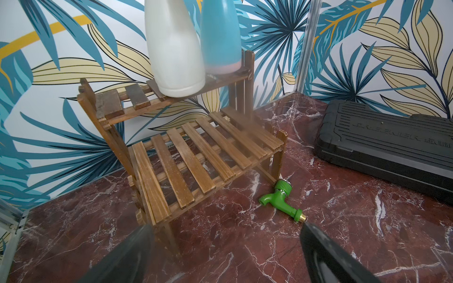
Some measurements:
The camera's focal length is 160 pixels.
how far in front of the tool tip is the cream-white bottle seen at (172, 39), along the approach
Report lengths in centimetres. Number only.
18
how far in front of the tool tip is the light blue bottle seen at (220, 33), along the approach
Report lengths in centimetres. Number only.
27
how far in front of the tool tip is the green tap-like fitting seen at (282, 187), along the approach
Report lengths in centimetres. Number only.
24
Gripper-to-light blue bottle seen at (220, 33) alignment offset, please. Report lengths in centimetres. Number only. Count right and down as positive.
[-1, -12]
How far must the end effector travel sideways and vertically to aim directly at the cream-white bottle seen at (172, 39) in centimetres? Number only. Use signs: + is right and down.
[-7, -11]
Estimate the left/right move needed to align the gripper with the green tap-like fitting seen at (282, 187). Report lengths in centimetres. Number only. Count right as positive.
14
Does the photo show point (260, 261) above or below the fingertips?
below
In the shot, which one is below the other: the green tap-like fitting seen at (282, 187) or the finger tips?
the finger tips
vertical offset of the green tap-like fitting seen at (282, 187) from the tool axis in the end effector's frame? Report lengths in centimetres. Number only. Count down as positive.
19
